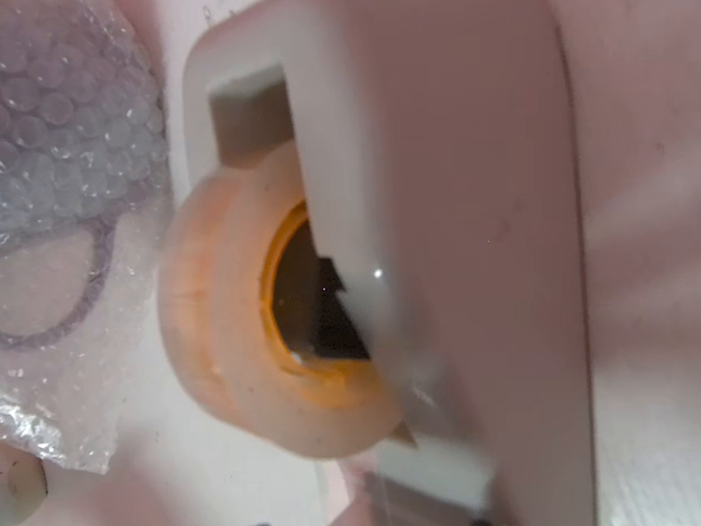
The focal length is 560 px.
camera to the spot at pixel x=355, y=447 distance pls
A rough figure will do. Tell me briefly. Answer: About 10 cm.
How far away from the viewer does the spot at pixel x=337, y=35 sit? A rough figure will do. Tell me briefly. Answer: Estimated at 8 cm.
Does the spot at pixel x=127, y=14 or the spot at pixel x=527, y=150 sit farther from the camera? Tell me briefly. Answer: The spot at pixel x=127, y=14 is further.
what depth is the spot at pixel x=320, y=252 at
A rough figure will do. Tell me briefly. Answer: It's 9 cm away.
